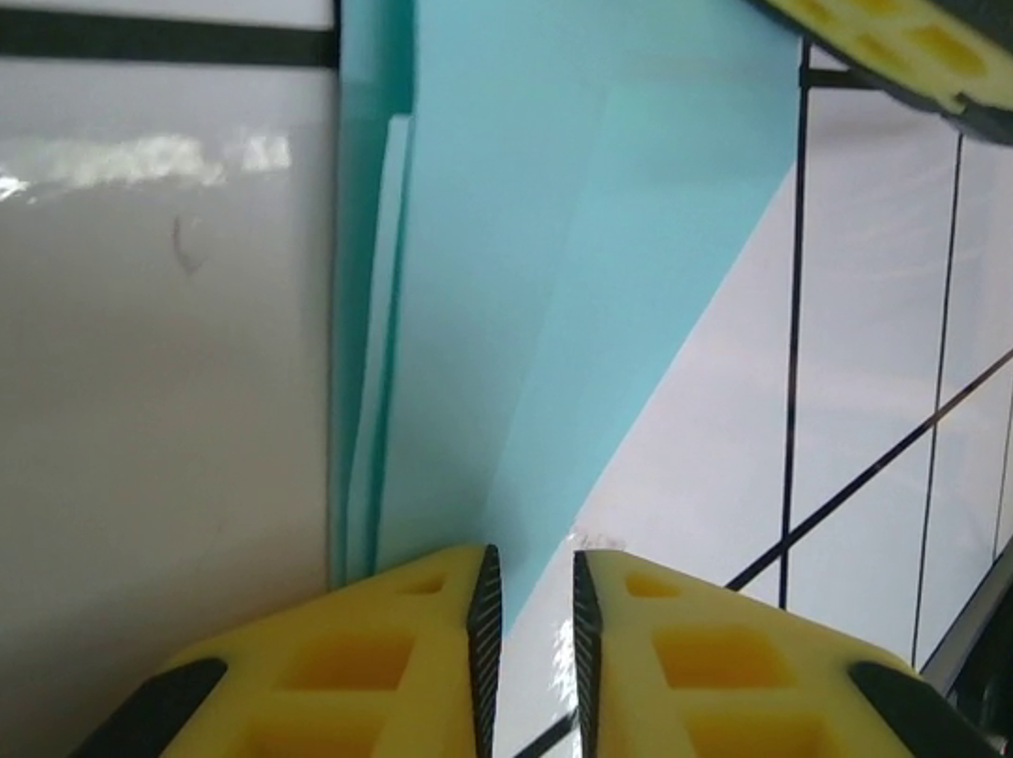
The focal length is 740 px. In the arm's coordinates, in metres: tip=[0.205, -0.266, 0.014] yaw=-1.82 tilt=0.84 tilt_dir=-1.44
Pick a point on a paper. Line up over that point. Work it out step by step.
Paper: pixel (566, 234)
Where the gripper would land: (491, 559)
Error right in the image ≈ 0.014 m
Error up in the image ≈ 0.043 m
Image right, in the arm's axes = (cos(yaw), sin(yaw)) = (cos(-1.82), sin(-1.82)) = (-0.247, -0.969)
Image up, in the arm's axes = (-sin(yaw), cos(yaw)) = (0.969, -0.247)
Move = error right * image right + error up * image up = 0.014 * (-0.247, -0.969) + 0.043 * (0.969, -0.247) = (0.038, -0.024) m
Goal = tip + move = (0.205, -0.266) + (0.038, -0.024) = (0.243, -0.290) m
Length of the move = sqrt(0.038^2 + (-0.024)^2) = 0.045 m
Already lined up (within 0.02 m)? 0.045 >= 0.02, so no
